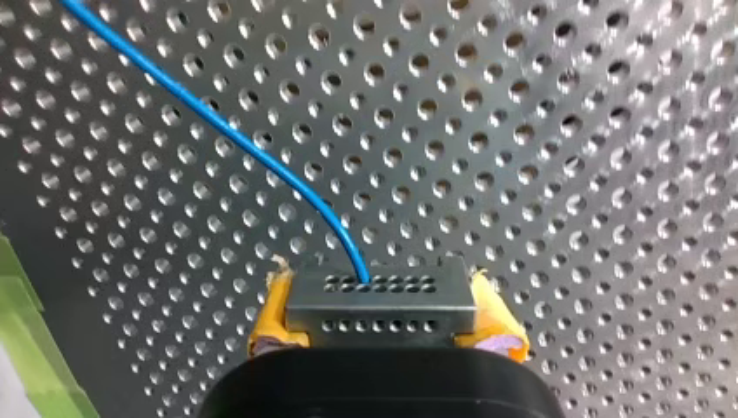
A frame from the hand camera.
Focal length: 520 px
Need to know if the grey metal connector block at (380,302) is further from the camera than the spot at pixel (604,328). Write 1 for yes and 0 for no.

0

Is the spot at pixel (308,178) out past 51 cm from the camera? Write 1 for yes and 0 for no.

0

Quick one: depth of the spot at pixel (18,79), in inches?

10.0

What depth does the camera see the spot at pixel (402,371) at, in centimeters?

8.3

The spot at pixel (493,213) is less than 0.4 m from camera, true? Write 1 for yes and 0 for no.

1

